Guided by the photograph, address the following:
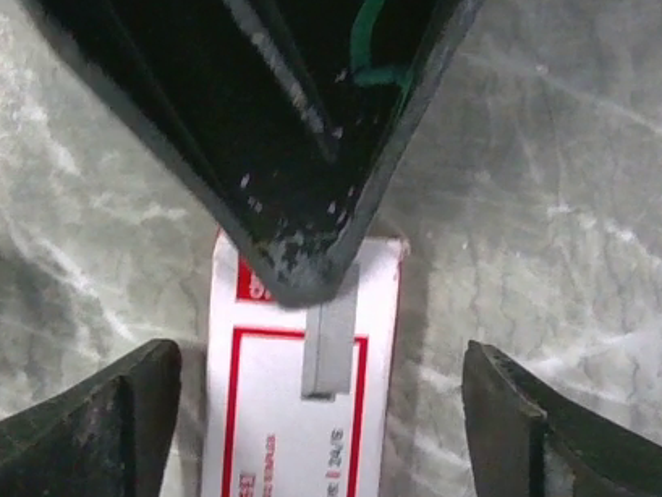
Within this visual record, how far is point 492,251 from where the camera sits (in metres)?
0.15

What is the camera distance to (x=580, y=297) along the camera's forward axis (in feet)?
0.51

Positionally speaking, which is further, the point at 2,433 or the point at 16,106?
the point at 16,106

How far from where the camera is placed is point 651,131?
0.505 ft

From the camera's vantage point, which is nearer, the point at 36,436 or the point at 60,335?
the point at 36,436

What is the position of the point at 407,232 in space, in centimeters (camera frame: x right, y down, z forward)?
(1.7, -0.3, 15.4)

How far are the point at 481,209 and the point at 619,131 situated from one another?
3.5 centimetres

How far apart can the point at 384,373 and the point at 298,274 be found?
0.03 meters

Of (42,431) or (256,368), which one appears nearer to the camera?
(42,431)

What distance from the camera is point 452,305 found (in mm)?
155

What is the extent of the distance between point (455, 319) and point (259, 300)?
0.147ft

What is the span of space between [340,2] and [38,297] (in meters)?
0.10

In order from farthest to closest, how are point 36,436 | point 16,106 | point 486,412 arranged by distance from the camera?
point 16,106, point 486,412, point 36,436

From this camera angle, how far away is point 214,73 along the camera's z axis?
0.10 meters

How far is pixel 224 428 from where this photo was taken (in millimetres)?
142

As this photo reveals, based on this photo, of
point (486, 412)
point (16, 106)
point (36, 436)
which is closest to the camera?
point (36, 436)

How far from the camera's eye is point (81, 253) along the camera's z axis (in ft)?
0.50

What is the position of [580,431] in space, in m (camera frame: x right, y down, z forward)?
(0.033, 0.025, 0.093)

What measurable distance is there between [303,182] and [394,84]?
2.2cm

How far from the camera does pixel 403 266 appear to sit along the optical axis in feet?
0.51

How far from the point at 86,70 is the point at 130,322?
74mm

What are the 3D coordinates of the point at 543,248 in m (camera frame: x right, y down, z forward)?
(0.047, 0.000, 0.155)

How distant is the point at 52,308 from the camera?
153 mm
